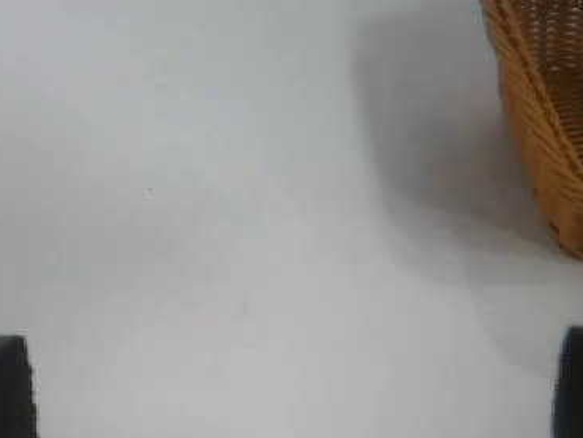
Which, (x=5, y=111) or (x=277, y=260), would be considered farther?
(x=5, y=111)

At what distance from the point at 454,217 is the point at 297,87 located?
140mm

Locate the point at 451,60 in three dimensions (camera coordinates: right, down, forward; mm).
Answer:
(109, -108, 555)

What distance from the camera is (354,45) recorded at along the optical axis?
563 mm

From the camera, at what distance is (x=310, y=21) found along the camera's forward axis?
1.897ft

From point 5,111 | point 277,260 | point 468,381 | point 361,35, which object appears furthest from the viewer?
point 361,35

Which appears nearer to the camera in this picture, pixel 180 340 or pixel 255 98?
pixel 180 340

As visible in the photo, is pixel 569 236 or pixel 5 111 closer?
pixel 569 236

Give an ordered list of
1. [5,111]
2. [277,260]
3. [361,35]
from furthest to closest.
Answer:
[361,35] > [5,111] > [277,260]

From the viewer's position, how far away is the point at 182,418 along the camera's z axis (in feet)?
1.271

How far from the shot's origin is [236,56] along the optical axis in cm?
55.3

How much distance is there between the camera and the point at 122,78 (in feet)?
1.756

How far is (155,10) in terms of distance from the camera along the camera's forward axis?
0.581m

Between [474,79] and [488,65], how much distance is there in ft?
0.060

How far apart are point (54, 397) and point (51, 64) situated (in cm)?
24.4

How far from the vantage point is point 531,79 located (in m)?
0.424

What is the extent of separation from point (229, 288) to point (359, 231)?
0.267 ft

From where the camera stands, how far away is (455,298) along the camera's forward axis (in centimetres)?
43.4

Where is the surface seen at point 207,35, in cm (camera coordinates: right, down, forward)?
(-5.8, -12.7, 56.5)

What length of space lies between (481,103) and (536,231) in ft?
0.352

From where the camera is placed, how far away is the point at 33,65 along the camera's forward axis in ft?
1.774

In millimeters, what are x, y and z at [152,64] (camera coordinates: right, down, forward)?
(-93, -103, 545)

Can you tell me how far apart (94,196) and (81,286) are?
2.45 inches
